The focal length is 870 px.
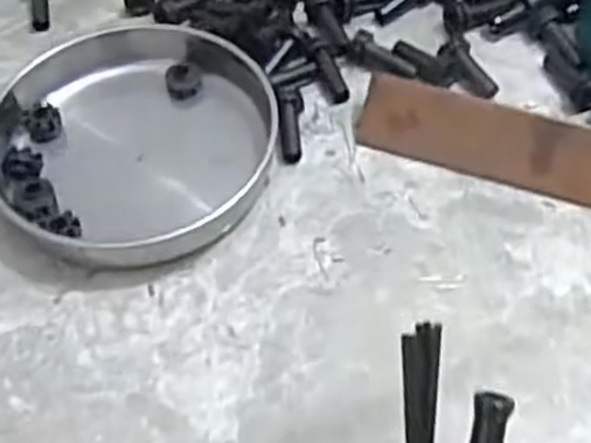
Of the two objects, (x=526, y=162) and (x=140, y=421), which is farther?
(x=526, y=162)

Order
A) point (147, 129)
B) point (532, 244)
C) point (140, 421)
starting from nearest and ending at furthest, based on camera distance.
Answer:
point (140, 421) → point (532, 244) → point (147, 129)

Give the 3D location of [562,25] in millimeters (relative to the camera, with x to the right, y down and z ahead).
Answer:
(149, -109, 480)

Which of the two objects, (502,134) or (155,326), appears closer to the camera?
(155,326)

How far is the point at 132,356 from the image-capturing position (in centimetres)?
37.2

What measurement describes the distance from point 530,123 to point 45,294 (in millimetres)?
240

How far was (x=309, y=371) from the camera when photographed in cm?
36.7

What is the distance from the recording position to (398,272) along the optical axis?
1.293 ft

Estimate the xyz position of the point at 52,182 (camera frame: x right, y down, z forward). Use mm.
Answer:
(-119, -19, 425)

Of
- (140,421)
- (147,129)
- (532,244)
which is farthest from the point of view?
(147,129)

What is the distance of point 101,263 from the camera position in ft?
1.30

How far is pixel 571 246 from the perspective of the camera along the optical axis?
0.40m

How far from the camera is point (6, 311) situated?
1.265 ft

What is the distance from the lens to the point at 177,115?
1.505ft

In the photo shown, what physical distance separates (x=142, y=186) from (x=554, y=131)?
201mm

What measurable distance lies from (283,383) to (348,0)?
22.9 centimetres

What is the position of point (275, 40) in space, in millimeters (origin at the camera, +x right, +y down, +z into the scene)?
(-11, -99, 471)

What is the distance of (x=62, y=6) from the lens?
0.52 meters

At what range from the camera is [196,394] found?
361 millimetres

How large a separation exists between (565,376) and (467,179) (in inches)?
4.24

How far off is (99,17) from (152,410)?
0.844 ft

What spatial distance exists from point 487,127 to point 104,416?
0.727 feet

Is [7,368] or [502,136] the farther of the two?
[502,136]
